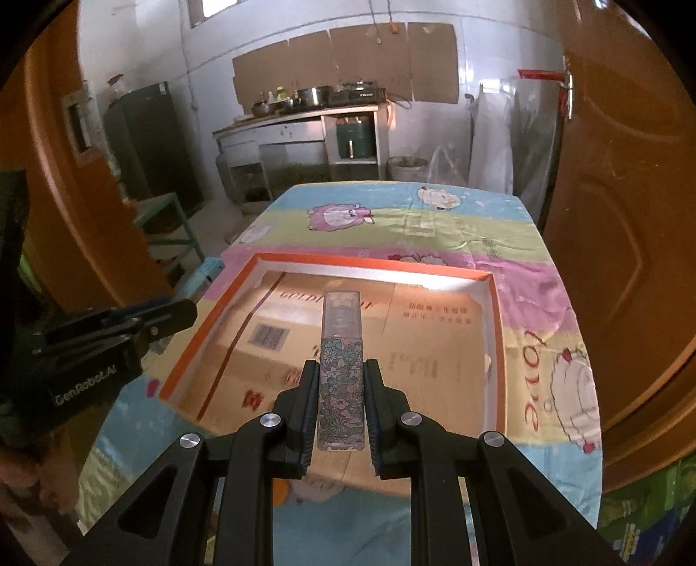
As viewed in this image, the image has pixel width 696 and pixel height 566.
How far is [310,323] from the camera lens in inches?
11.07

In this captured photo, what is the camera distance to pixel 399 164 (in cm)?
168.6

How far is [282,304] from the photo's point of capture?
30.6 cm

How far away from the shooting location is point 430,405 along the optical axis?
20.3 centimetres

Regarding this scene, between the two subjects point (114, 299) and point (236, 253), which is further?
point (236, 253)

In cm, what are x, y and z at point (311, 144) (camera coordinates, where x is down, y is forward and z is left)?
(-108.4, 166.9, 22.4)

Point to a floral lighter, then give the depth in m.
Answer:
(342, 370), 0.114 m

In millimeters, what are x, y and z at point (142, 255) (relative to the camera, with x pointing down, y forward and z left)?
(-56, 281, 267)

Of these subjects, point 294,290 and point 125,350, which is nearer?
point 125,350

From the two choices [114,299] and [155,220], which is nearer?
[114,299]

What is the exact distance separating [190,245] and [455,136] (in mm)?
1972

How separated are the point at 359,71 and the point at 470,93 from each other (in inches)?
31.78

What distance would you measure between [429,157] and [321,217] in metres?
1.70

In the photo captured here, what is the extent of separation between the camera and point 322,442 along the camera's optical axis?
0.10m

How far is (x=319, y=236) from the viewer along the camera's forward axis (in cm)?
41.7

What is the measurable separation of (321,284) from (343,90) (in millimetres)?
1500

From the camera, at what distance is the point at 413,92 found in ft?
4.73

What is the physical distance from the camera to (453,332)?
0.819 feet
